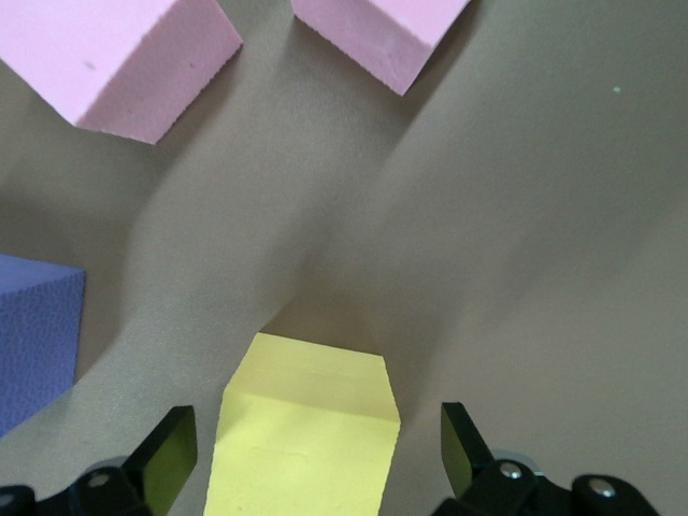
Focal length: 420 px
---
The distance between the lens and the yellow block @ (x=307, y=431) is 14 centimetres.
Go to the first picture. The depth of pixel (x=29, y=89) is 18 centimetres.
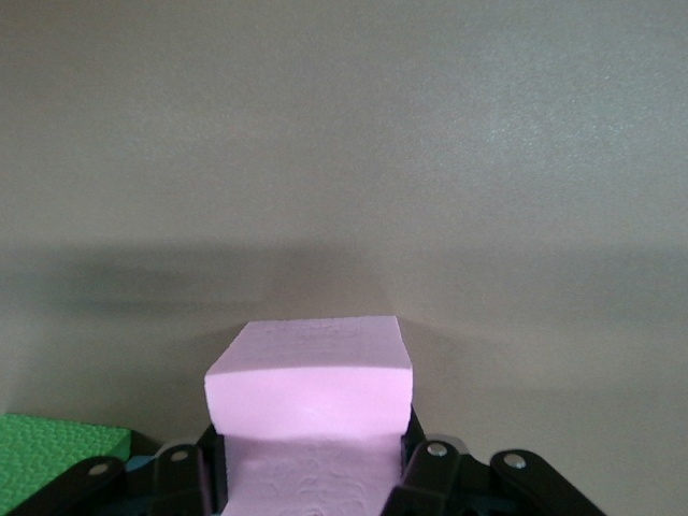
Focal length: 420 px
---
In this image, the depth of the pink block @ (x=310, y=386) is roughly 12 centimetres.
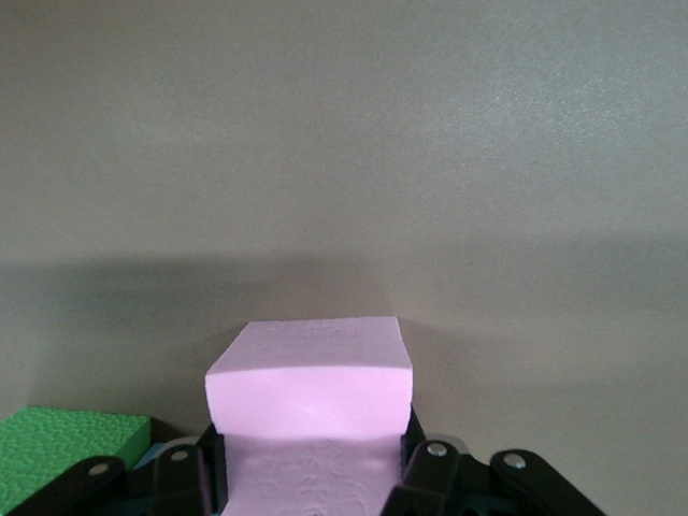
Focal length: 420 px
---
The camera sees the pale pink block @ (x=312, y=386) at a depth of 12 centimetres.
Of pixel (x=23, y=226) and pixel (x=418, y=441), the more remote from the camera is pixel (x=23, y=226).
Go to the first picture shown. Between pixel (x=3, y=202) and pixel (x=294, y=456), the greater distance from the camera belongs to pixel (x=3, y=202).
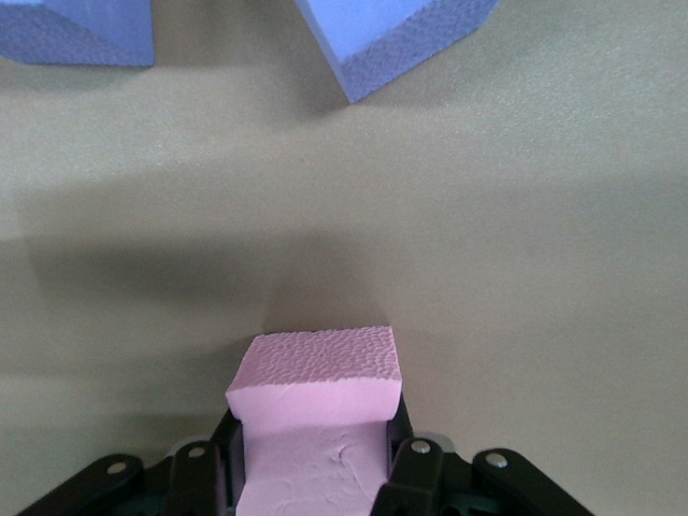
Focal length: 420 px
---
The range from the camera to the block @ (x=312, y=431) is 13 centimetres.
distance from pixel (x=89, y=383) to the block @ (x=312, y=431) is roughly 14 centimetres
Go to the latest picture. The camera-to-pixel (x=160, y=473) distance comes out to 11 centimetres.
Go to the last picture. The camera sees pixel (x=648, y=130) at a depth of 16 centimetres.
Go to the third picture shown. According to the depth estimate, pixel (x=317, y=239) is 17 centimetres from the camera.
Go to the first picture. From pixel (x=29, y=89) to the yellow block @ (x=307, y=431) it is 19 centimetres.
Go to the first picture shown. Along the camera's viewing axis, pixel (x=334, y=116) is 18 centimetres out.
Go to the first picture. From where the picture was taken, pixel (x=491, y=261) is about 19 centimetres away.
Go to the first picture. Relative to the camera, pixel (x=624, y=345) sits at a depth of 20 centimetres.
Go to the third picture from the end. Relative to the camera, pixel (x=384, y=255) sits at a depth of 17 centimetres.
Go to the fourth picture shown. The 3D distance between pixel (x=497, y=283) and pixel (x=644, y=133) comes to 8 centimetres.
